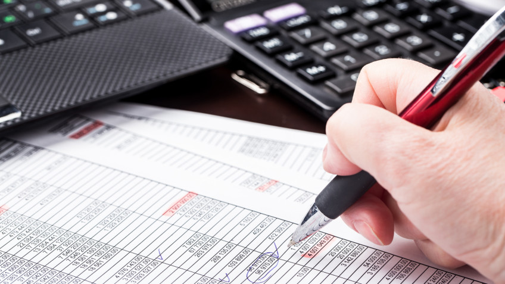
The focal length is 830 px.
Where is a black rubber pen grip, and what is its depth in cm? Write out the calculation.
Location: (343, 193)
Endpoints: (319, 209), (370, 175)
Apparent size = sqrt((370 - 319)**2 + (209 - 175)**2) = 61 px
Real size ~ 2.2 cm
Depth = focal length * real size / apparent size = 830 * 2.2 / 61 = 29.9 cm
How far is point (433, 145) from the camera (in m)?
0.264
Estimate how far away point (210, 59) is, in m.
0.410
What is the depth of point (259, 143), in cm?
37.9
